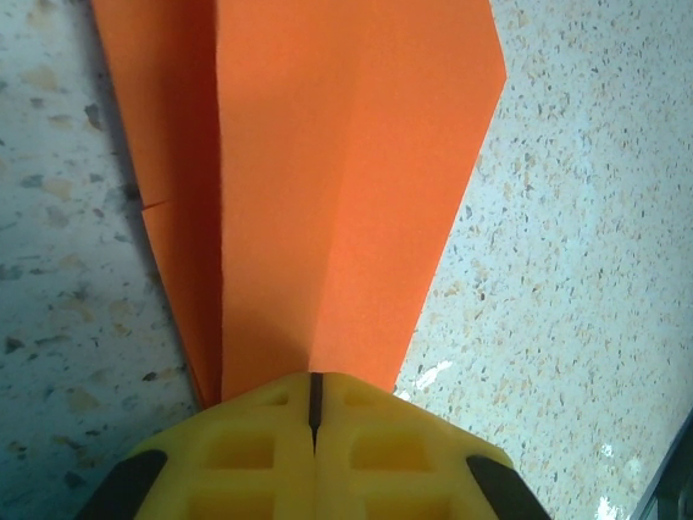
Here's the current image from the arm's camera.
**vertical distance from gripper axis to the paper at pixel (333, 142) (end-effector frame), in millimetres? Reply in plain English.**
The vertical component of the paper at pixel (333, 142)'s offset from the gripper axis, in the wrist image, is 47 mm up.

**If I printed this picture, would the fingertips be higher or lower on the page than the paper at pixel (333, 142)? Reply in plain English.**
In the picture, the fingertips appear lower than the paper at pixel (333, 142).

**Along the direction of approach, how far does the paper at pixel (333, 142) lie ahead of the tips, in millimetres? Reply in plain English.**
The along-axis distance from the fingertips to the paper at pixel (333, 142) works out to 18 mm.

